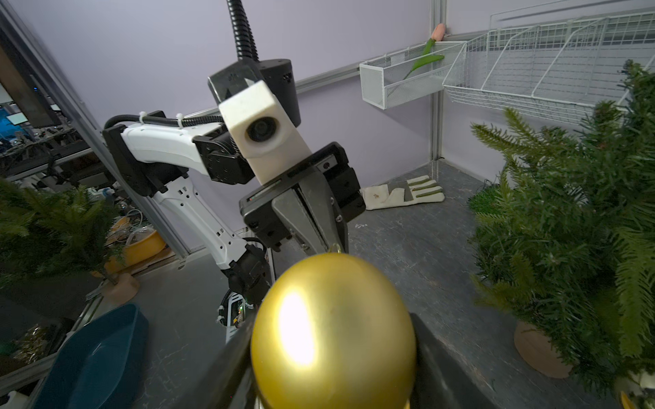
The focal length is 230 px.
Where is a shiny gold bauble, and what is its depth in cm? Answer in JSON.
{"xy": [333, 347], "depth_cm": 6.3}
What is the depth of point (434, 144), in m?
0.898
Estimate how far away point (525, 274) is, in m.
0.252
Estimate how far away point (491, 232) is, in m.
0.270
